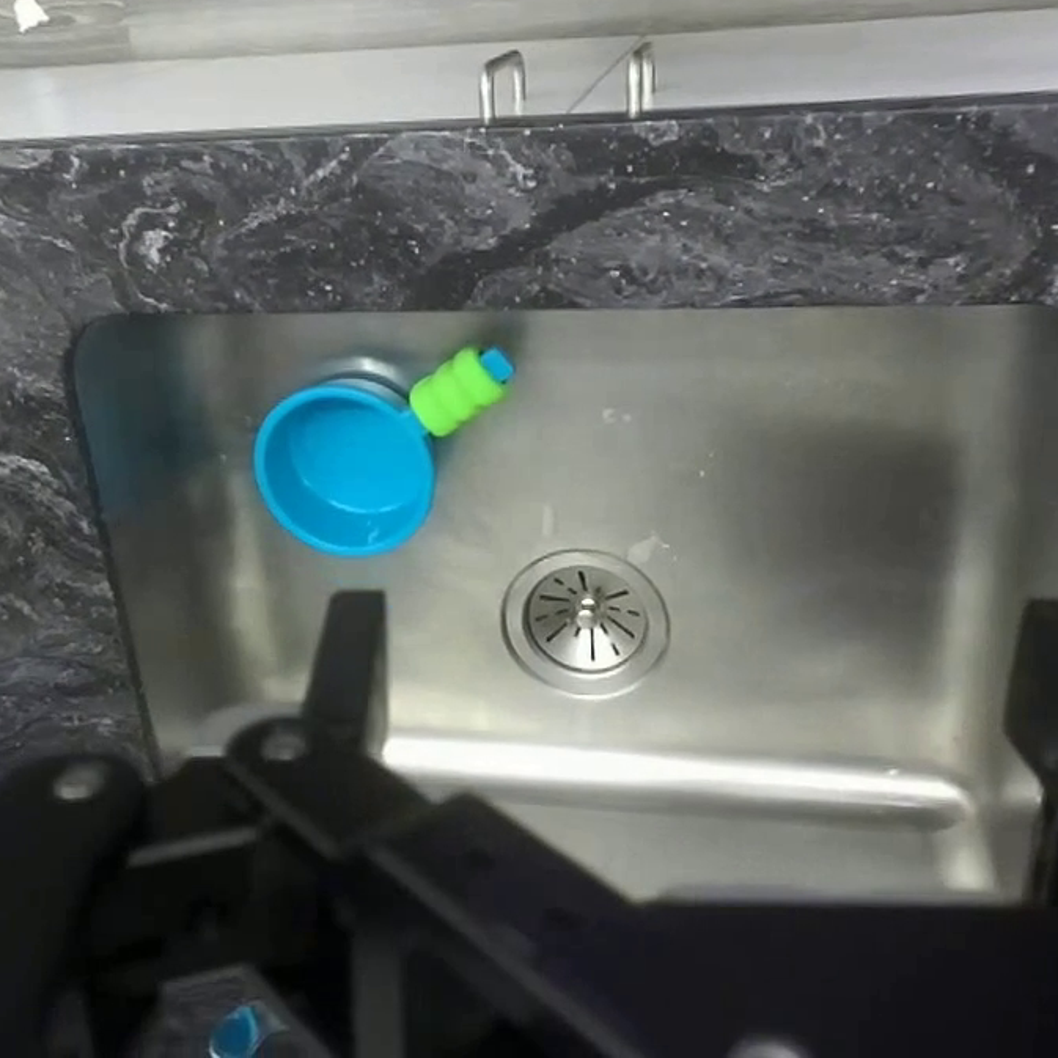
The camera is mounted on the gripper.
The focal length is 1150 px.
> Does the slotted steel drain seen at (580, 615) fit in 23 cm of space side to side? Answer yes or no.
Yes
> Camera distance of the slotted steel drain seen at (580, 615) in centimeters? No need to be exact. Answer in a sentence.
The camera sees the slotted steel drain seen at (580, 615) at a depth of 80 cm.
